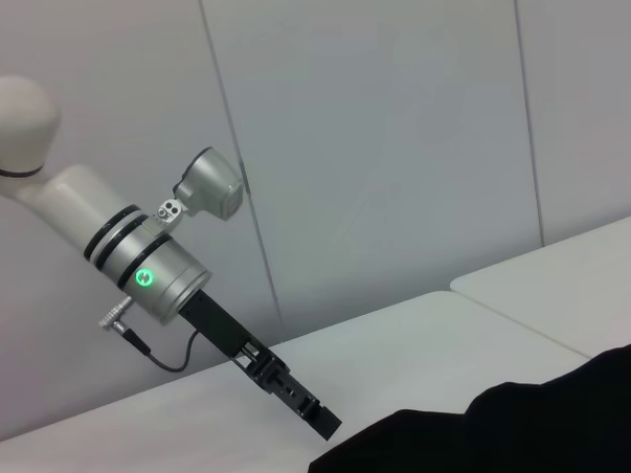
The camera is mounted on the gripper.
- i need the depth for point <121, 362>
- 0.806 metres.
- Which has more distance from the camera: point <260, 301> or point <45, 2>?
- Point <260, 301>.
- Now determine: point <418, 377> or point <287, 201>, which is farther from the camera?
- Point <287, 201>.
- I'm trying to tell which is farther from the camera, point <476, 149> or point <500, 413>.
- Point <476, 149>.
